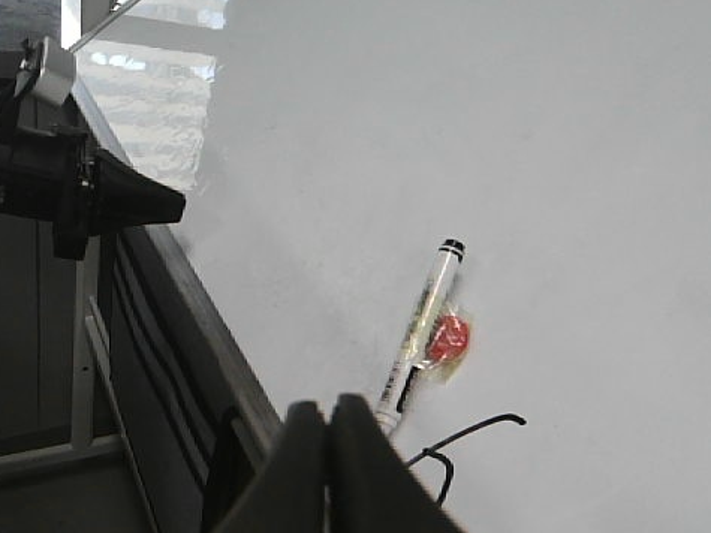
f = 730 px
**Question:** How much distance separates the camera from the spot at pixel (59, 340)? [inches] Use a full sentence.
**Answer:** Looking through the camera, the spot at pixel (59, 340) is about 50.5 inches away.

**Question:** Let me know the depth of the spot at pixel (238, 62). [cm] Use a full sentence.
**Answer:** In camera coordinates, the spot at pixel (238, 62) has a depth of 71.9 centimeters.

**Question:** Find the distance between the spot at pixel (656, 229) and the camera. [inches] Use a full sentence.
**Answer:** The spot at pixel (656, 229) has a depth from the camera of 16.3 inches.

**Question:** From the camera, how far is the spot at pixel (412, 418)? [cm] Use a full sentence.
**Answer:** The distance between the lens and the spot at pixel (412, 418) is 41.8 centimeters.

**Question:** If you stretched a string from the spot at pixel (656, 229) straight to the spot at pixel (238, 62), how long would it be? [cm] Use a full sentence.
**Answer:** A straight line from the spot at pixel (656, 229) to the spot at pixel (238, 62) would be 45.4 centimeters long.

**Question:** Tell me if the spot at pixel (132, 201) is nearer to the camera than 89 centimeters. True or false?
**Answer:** True

